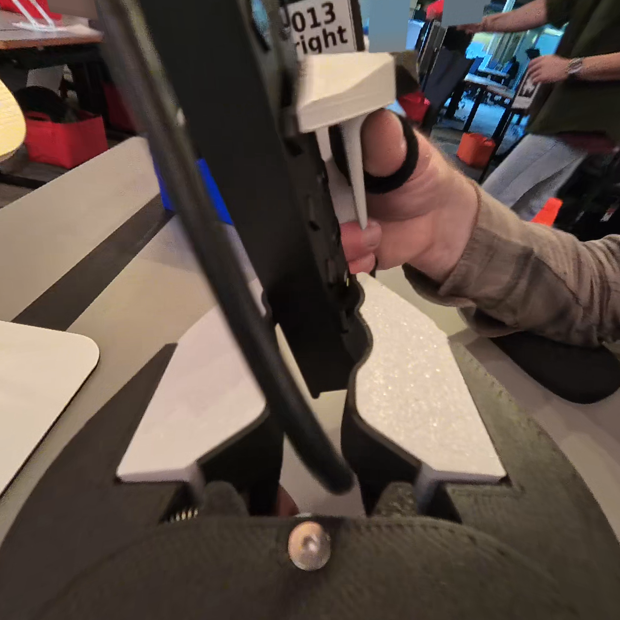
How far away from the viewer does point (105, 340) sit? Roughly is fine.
31 centimetres, roughly.
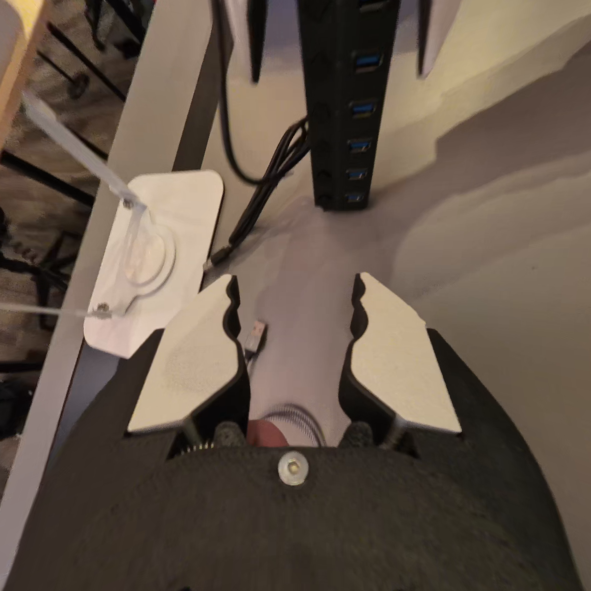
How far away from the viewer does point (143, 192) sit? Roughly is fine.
32 centimetres, roughly.
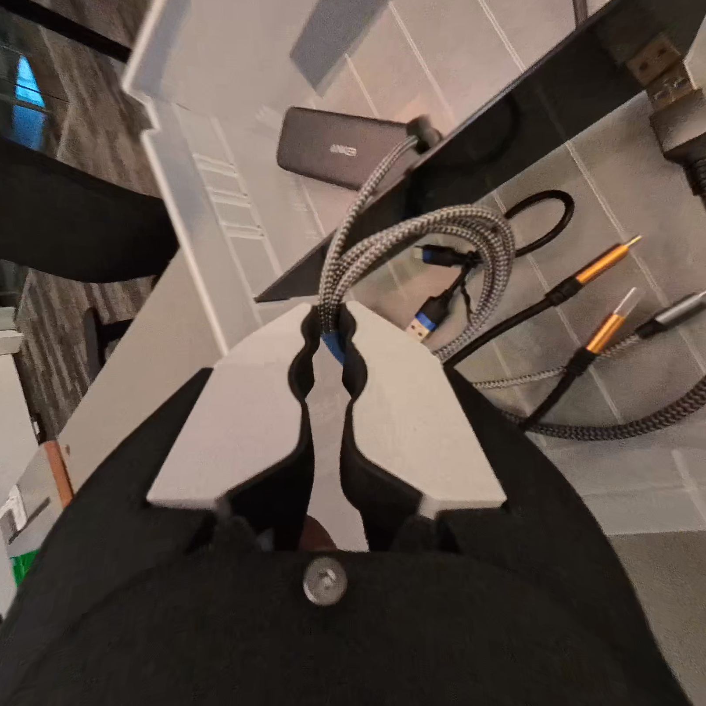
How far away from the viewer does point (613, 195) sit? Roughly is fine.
16 centimetres, roughly.
